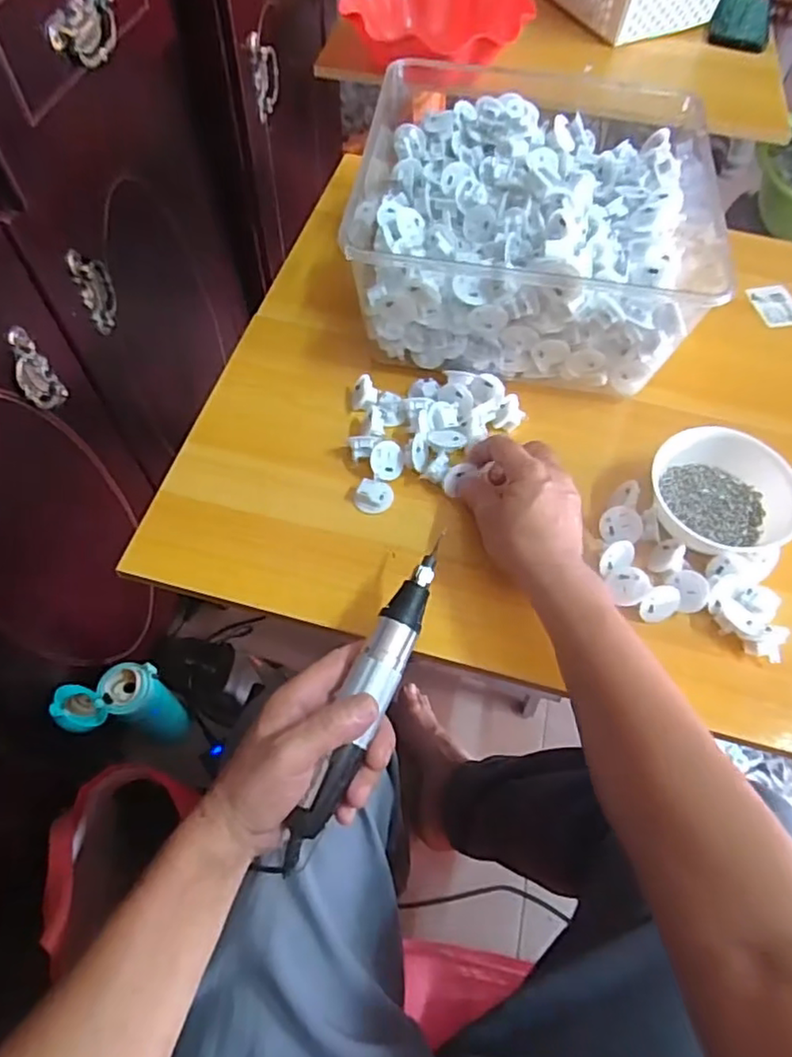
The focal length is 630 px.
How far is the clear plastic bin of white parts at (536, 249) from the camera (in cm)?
62.3
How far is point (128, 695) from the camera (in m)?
0.767
